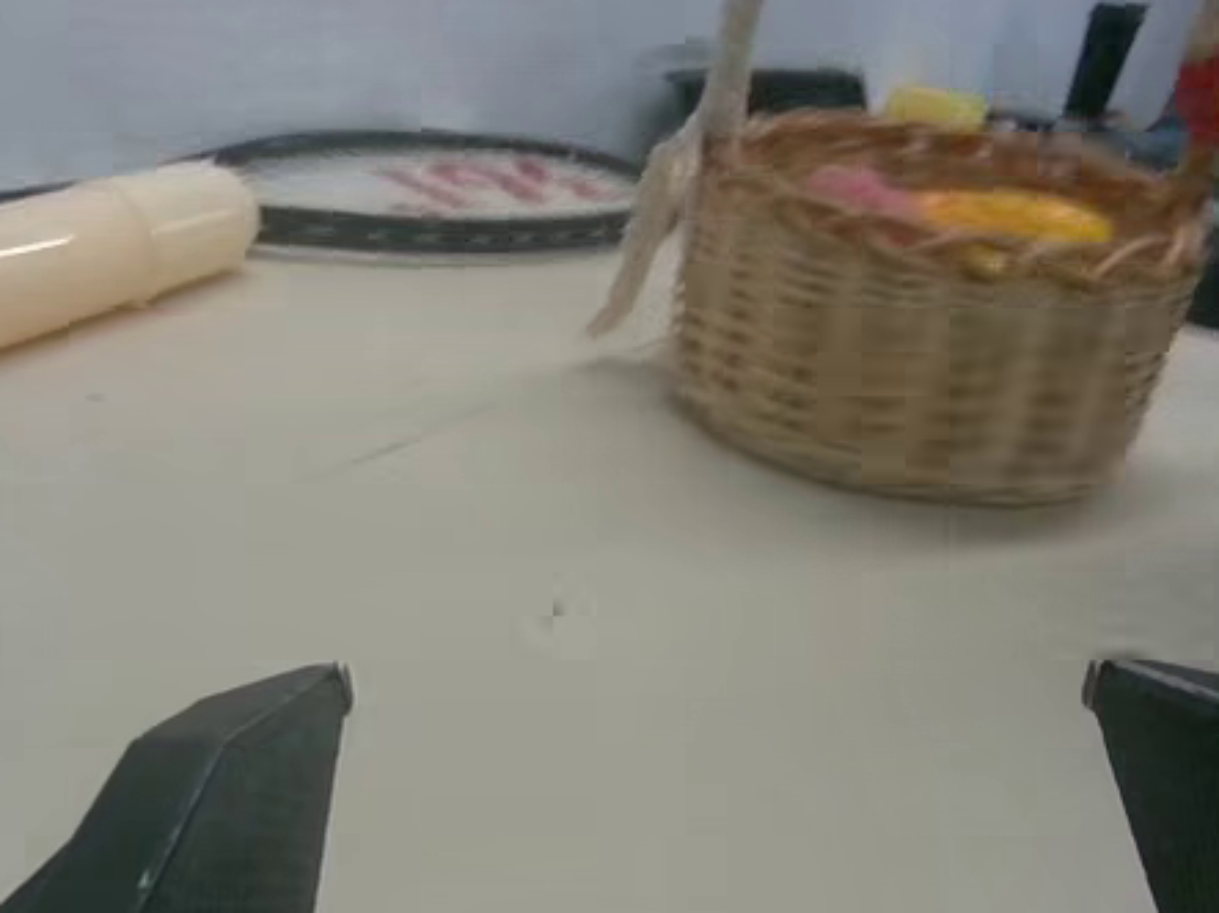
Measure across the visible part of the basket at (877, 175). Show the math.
Physical size: about 20.4 cm
Edge pixels: (686, 123), (1203, 266)
Size in the image = sqrt((1203 - 686)^2 + (266 - 123)^2) = 536 px
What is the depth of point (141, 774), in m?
0.073
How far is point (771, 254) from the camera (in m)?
0.387
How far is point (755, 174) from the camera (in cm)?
39.4
